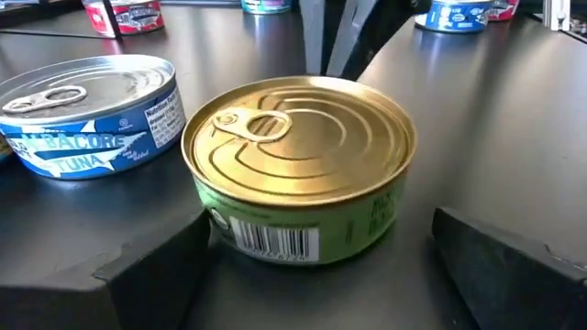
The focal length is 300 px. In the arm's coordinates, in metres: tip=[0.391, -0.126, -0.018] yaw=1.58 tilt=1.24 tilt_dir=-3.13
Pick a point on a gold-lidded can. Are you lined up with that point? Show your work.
Gold-lidded can: pixel (298, 143)
Going straight down, the gripper lands at: (323, 219)
Error right in the image ≈ -0.009 m
Error up in the image ≈ 0.010 m
Image right, in the arm's axes = (cos(yaw), sin(yaw)) = (cos(1.58), sin(1.58)) = (-0.009, 1.000)
Image up, in the arm's axes = (-sin(yaw), cos(yaw)) = (-1.000, -0.009)
Move = error right × image right + error up × image up = -0.009 × (-0.009, 1.000) + 0.010 × (-1.000, -0.009) = (-0.010, -0.009) m
Goal = tip + move = (0.391, -0.126) + (-0.010, -0.009) = (0.381, -0.135) m
Distance to move = √((-0.010)² + (-0.009)²) = 0.013 m
Lined up (within 0.02 m)? 0.013 < 0.02, so yes
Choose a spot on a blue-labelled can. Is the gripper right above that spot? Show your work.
Blue-labelled can: pixel (93, 115)
Going straight down, the gripper lands at: (323, 219)
Error right in the image ≈ -0.100 m
Error up in the image ≈ 0.042 m
Image right, in the arm's axes = (cos(yaw), sin(yaw)) = (cos(1.58), sin(1.58)) = (-0.009, 1.000)
Image up, in the arm's axes = (-sin(yaw), cos(yaw)) = (-1.000, -0.009)
Move = error right × image right + error up × image up = -0.100 × (-0.009, 1.000) + 0.042 × (-1.000, -0.009) = (-0.041, -0.100) m
Goal = tip + move = (0.391, -0.126) + (-0.041, -0.100) = (0.350, -0.226) m
Distance to move = √((-0.041)² + (-0.100)²) = 0.108 m
Lined up (within 0.02 m)? 0.108 ≥ 0.02, so no
